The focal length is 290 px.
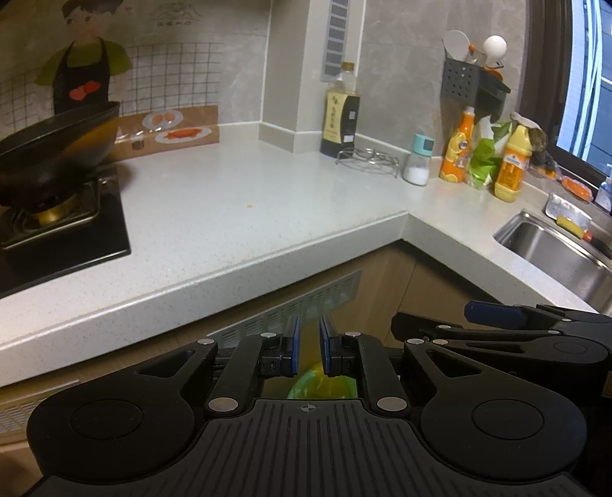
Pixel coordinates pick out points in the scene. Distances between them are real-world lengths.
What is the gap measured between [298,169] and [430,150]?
313 millimetres

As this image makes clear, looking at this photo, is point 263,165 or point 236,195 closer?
point 236,195

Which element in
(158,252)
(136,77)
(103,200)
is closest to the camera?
(158,252)

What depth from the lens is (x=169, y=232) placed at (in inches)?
14.39

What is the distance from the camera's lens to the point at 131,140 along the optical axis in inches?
24.22

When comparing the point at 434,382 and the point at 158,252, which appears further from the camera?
the point at 158,252

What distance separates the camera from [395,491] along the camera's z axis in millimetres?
35

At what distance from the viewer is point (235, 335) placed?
0.400 meters

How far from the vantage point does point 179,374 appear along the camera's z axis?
7.0cm

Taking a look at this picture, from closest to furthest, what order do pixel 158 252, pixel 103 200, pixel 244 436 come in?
1. pixel 244 436
2. pixel 158 252
3. pixel 103 200

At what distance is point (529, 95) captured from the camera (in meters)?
0.632

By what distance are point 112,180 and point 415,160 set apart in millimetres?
685

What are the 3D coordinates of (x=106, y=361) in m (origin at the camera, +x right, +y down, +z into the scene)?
(-0.245, 0.132, 0.267)

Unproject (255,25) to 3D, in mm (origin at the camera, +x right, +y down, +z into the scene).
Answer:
(-156, -676, 644)

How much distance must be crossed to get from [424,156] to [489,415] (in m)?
0.649

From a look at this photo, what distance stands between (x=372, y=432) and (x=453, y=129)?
0.816 meters

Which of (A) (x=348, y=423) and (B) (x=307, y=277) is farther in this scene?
(B) (x=307, y=277)

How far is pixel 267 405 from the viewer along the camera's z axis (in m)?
0.062

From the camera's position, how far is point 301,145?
743 mm

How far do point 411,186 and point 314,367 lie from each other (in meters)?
0.458

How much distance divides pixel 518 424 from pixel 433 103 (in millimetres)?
731

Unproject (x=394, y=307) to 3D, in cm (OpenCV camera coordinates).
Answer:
(17.8, 11.2, 57.2)

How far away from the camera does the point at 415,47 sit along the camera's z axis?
554 millimetres
